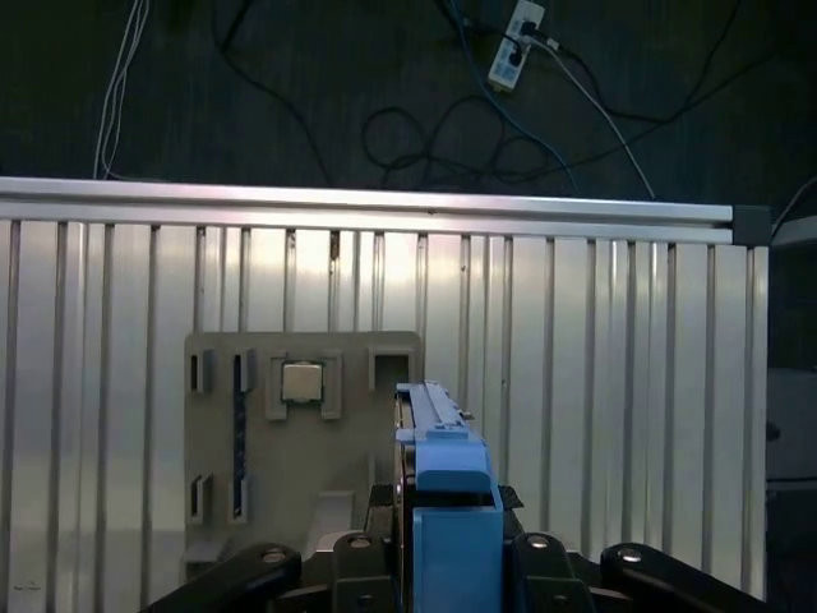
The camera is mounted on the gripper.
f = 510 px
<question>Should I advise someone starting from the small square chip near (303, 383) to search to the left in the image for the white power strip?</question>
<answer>no</answer>
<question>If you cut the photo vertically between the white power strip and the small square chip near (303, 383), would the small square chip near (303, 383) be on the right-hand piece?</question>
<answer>no</answer>
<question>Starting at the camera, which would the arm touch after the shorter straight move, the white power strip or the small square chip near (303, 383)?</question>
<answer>the small square chip</answer>
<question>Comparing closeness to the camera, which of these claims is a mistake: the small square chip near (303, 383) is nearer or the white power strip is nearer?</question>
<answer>the white power strip is nearer</answer>
